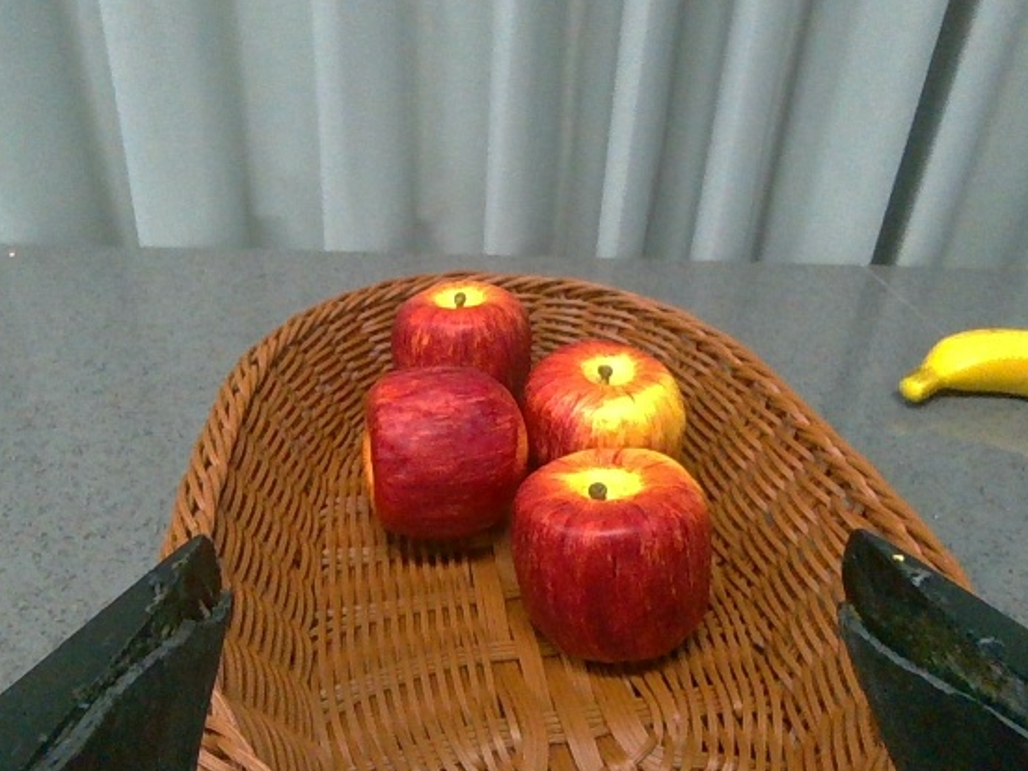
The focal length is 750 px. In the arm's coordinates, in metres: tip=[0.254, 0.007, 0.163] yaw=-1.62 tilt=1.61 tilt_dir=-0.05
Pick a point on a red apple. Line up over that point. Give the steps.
Red apple: pixel (470, 321)
Going straight down, the gripper lands: below the picture
Gap right in the picture ~ 0.001 m
Gap up in the picture ~ 0.234 m
Picture right, in the arm's axes = (cos(yaw), sin(yaw)) = (cos(-1.62), sin(-1.62)) = (-0.049, -0.999)
Picture up, in the arm's axes = (-sin(yaw), cos(yaw)) = (0.999, -0.049)
Move = gap right * picture right + gap up * picture up = 0.001 * (-0.049, -0.999) + 0.234 * (0.999, -0.049) = (0.234, -0.012) m
Target = tip + move = (0.254, 0.007) + (0.234, -0.012) = (0.488, -0.005) m
Length of the move = sqrt(0.234**2 + (-0.012)**2) = 0.234 m
Already lined up (within 0.02 m)? 0.234 >= 0.02, so no
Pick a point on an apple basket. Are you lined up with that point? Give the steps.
Apple basket: pixel (390, 688)
Going straight down, the gripper lands: below the picture
Gap right in the picture ~ -0.025 m
Gap up in the picture ~ 0.091 m
Picture right, in the arm's axes = (cos(yaw), sin(yaw)) = (cos(-1.62), sin(-1.62)) = (-0.049, -0.999)
Picture up, in the arm's axes = (-sin(yaw), cos(yaw)) = (0.999, -0.049)
Move = gap right * picture right + gap up * picture up = -0.025 * (-0.049, -0.999) + 0.091 * (0.999, -0.049) = (0.092, 0.021) m
Target = tip + move = (0.254, 0.007) + (0.092, 0.021) = (0.346, 0.028) m
Length of the move = sqrt(0.092**2 + 0.021**2) = 0.094 m
Lined up (within 0.02 m)? 0.094 >= 0.02, so no
